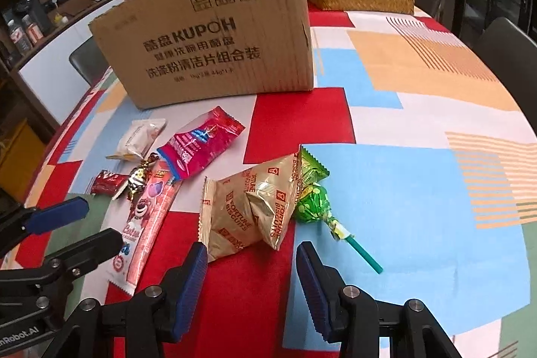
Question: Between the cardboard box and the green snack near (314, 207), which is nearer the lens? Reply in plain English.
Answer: Going with the green snack.

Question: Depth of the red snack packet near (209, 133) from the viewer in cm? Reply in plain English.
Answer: About 18.7 centimeters.

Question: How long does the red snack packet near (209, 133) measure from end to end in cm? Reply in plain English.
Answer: I'd put the red snack packet near (209, 133) at 6.8 centimeters.

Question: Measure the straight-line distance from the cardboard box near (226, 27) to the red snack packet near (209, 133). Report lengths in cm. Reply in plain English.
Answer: Roughly 10.1 centimeters.

